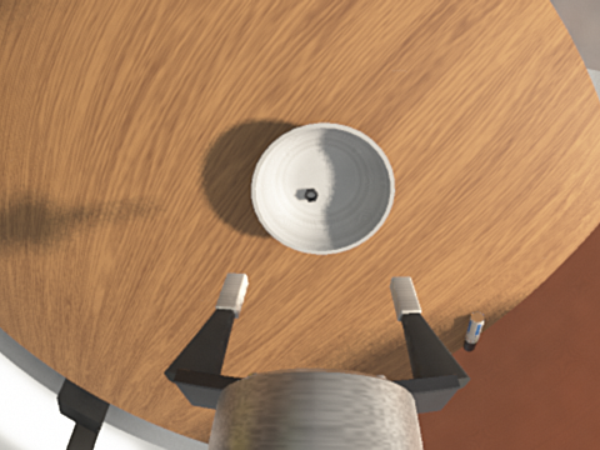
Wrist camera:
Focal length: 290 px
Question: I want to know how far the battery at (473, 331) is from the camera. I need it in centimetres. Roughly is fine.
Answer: 31

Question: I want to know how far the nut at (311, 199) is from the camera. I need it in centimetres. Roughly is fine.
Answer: 23

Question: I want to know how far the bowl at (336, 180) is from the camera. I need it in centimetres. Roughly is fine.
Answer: 22

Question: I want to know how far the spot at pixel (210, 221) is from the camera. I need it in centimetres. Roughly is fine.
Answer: 25

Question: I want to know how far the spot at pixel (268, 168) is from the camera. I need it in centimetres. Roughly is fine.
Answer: 21

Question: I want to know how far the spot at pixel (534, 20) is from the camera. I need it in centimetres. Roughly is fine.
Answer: 14

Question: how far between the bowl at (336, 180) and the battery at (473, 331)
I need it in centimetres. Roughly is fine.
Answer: 26

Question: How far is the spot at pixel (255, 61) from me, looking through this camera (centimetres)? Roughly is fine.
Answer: 18

